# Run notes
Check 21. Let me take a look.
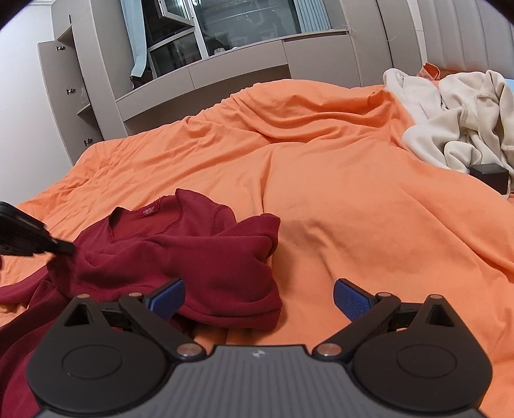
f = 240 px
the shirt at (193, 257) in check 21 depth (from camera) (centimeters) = 18.5
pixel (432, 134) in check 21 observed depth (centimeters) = 29.6
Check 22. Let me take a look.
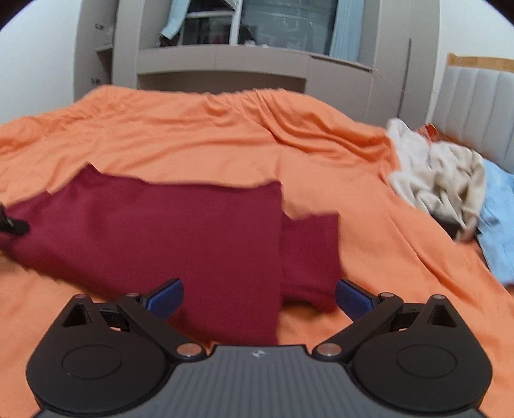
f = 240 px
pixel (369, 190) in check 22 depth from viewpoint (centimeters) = 40.6
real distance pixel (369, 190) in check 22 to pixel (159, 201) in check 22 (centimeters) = 35.7
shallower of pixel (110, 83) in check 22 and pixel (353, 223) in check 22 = pixel (353, 223) in check 22
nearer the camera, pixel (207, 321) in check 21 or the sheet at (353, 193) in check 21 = pixel (207, 321) in check 21
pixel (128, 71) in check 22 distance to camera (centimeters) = 145.5
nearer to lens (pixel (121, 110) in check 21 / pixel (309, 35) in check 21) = pixel (309, 35) in check 21
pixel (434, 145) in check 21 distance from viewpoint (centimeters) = 28.9
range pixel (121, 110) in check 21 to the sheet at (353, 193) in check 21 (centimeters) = 200.6
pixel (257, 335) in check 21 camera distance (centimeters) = 17.3
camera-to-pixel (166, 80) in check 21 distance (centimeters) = 140.9
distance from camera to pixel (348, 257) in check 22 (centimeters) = 27.7
